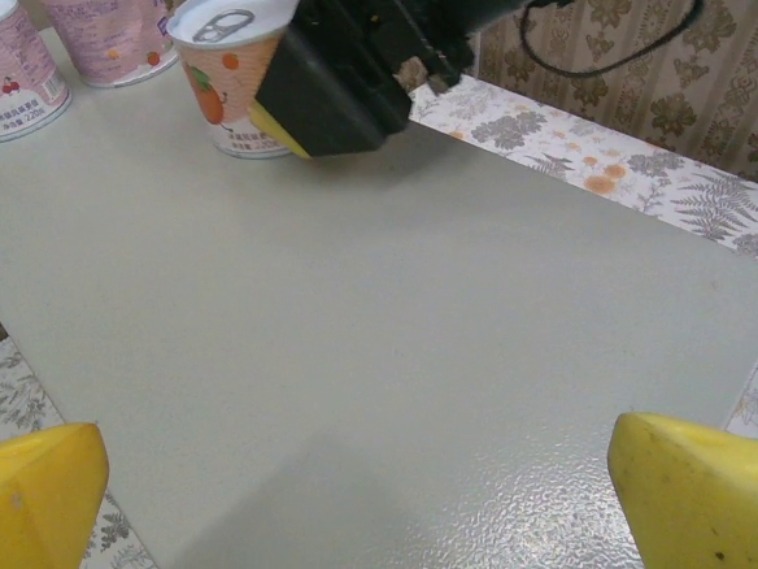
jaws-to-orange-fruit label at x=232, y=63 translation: left by 53 mm, up by 52 mm, forward by 168 mm
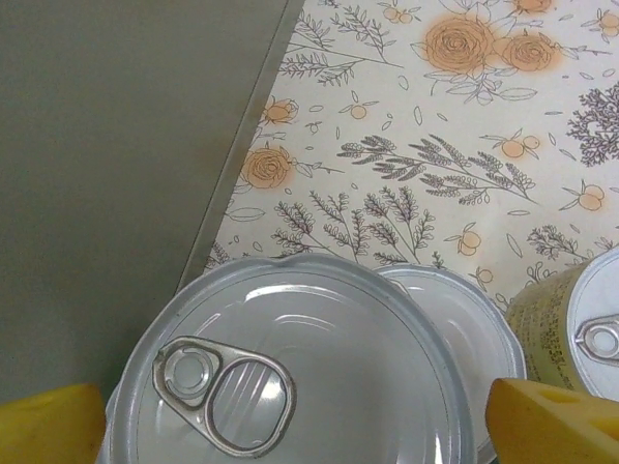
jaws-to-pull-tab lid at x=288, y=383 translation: left by 2 mm, up by 10 mm, back by 5 mm
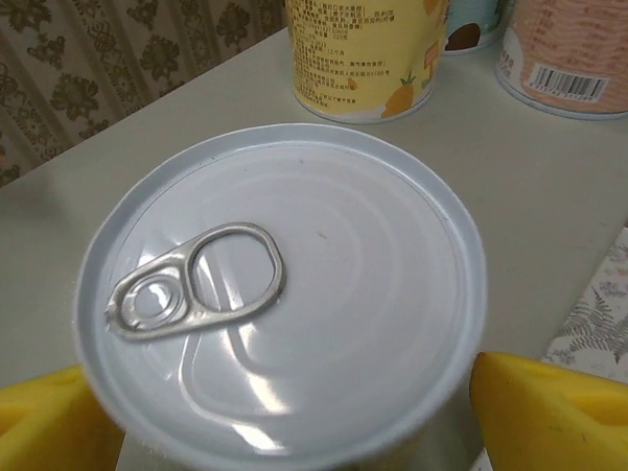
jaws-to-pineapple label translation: right by 27 mm, up by 63 mm, forward by 111 mm
